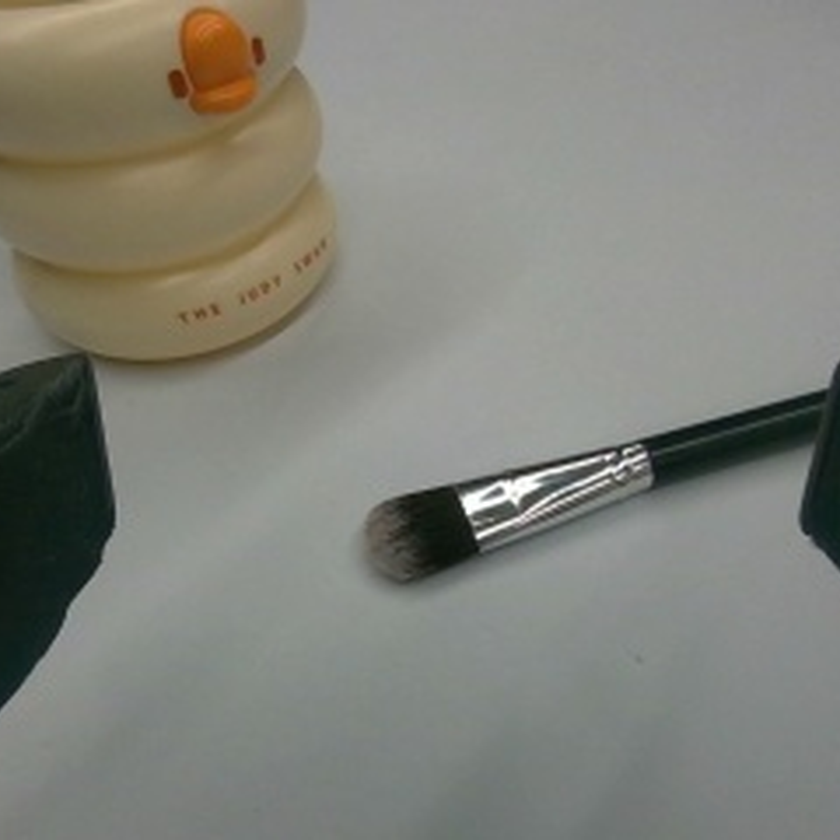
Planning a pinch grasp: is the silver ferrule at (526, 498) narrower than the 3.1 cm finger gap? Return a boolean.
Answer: true
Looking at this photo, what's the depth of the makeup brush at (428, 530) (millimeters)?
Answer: about 171 mm
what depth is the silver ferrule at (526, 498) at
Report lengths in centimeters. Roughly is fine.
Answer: about 18 cm
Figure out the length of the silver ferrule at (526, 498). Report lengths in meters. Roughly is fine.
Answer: about 0.05 m
